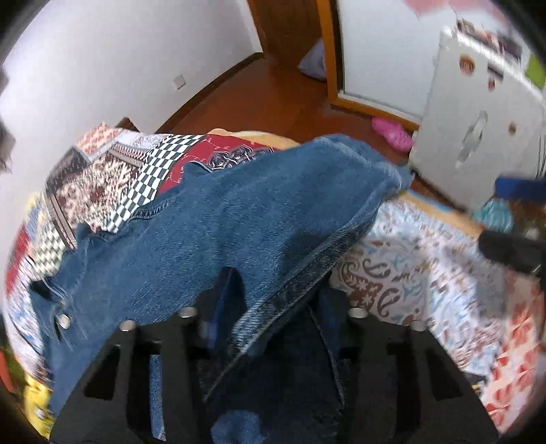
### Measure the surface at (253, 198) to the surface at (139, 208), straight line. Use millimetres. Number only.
154

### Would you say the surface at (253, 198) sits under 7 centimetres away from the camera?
No

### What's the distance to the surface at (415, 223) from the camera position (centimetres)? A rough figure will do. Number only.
14

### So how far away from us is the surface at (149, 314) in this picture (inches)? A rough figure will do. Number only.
4

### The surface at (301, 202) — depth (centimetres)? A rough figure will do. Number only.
13

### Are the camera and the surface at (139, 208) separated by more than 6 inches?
Yes

